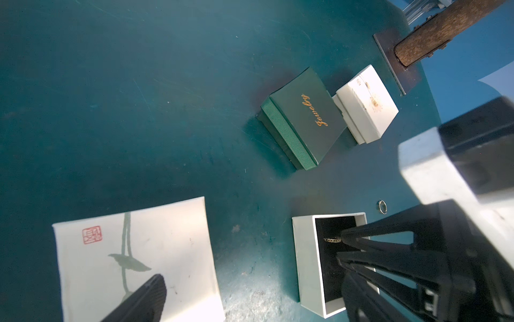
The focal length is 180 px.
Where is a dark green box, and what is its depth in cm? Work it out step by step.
Location: (300, 116)
Opposite edges: (281, 88), (328, 149)
Apparent size = √((328 - 281)² + (149 - 88)²) = 77 px
Actual size ≈ 8.0 cm
Depth = focal length × actual size / apparent size = 180 × 8.0 / 77 = 18.7 cm
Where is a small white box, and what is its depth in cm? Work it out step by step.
Location: (363, 99)
Opposite edges: (350, 80), (383, 134)
Apparent size = √((383 - 350)² + (134 - 80)²) = 63 px
Actual size ≈ 8.5 cm
Depth = focal length × actual size / apparent size = 180 × 8.5 / 63 = 24.3 cm
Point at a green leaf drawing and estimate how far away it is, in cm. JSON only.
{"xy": [127, 262], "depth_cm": 11.1}
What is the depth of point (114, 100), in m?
0.145
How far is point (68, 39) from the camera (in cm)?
14.0
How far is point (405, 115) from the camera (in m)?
0.379
